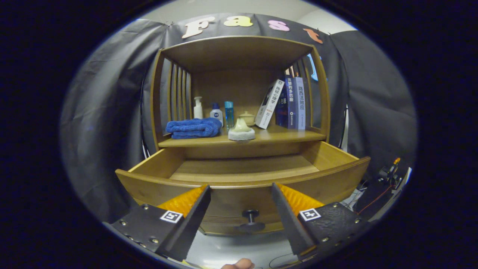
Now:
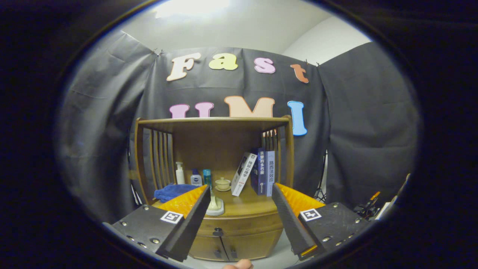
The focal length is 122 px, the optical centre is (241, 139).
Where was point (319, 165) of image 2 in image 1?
[341, 120]
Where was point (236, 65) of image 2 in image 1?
[251, 23]
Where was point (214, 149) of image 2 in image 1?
[236, 86]
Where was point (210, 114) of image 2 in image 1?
hidden
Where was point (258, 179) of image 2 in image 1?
[288, 108]
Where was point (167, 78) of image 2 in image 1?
[182, 36]
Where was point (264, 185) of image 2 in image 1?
[295, 115]
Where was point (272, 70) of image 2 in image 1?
[287, 29]
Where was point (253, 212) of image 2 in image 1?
[288, 137]
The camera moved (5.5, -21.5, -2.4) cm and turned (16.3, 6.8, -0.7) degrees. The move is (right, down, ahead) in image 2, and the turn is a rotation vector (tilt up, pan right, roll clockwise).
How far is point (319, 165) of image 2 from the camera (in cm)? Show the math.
Match in image 1: (341, 120)
Lens distortion: too large to triangulate
Estimated depth ~ 92.4 cm
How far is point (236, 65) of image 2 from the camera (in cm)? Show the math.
Match in image 1: (251, 23)
Lens distortion: too large to triangulate
Estimated depth ~ 83.8 cm
